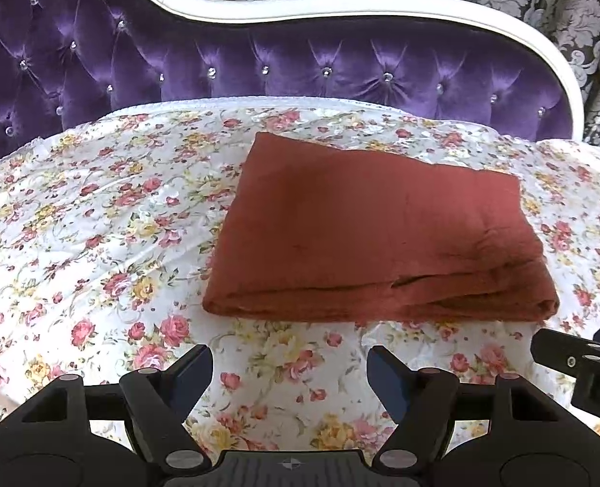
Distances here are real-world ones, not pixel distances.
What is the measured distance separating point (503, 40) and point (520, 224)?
37.0 cm

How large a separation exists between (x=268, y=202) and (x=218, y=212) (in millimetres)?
55

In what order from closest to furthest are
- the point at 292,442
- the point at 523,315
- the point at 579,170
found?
the point at 292,442 → the point at 523,315 → the point at 579,170

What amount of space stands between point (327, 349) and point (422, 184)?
0.643ft

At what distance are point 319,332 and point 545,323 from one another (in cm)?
20.7

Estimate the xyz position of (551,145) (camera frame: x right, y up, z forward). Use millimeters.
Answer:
(445, 184, 518)

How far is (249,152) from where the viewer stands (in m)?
0.412

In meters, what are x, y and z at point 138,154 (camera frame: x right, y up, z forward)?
(-0.217, 0.123, 0.450)

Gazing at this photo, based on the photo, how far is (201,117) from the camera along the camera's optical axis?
51.8 centimetres

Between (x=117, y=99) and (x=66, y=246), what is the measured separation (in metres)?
0.361

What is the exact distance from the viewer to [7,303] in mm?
278

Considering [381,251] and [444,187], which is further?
[444,187]

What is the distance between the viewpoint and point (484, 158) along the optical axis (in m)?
0.459

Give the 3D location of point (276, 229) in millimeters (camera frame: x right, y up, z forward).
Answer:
(-20, 13, 317)

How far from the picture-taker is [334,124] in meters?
0.495

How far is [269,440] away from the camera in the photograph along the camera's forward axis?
223mm

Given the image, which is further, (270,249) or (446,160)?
(446,160)

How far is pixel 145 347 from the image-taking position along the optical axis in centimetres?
25.8

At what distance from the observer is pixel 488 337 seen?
261mm

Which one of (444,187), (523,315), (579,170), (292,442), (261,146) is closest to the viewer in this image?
(292,442)

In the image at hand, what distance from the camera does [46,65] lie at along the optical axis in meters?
0.479

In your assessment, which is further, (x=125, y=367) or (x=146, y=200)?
(x=146, y=200)

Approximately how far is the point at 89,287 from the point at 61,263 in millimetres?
55
